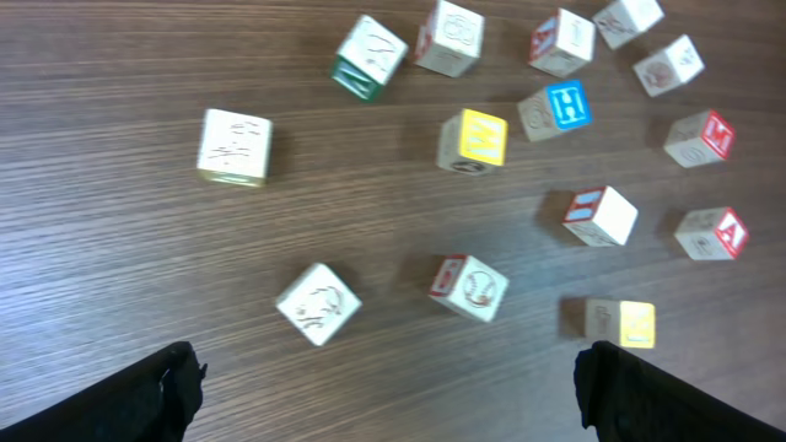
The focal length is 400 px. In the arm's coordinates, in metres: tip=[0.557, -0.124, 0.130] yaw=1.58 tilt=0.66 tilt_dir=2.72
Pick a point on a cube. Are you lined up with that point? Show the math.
Cube: pixel (711, 233)
Spot straight below the gripper: (322, 316)
Error right in the picture ≈ 0.290 m
Error up in the picture ≈ 0.053 m
Picture right, in the arm's axes = (cos(yaw), sin(yaw)) = (cos(1.58), sin(1.58)) = (-0.009, 1.000)
Picture up, in the arm's axes = (-sin(yaw), cos(yaw)) = (-1.000, -0.009)
Move = error right × picture right + error up × picture up = 0.290 × (-0.009, 1.000) + 0.053 × (-1.000, -0.009) = (-0.056, 0.290) m
New position = tip + move = (0.557, -0.124) + (-0.056, 0.290) = (0.501, 0.166) m
Distance to move = √((-0.056)² + 0.290²) = 0.295 m
Lined up (within 0.02 m)? 0.295 ≥ 0.02, so no
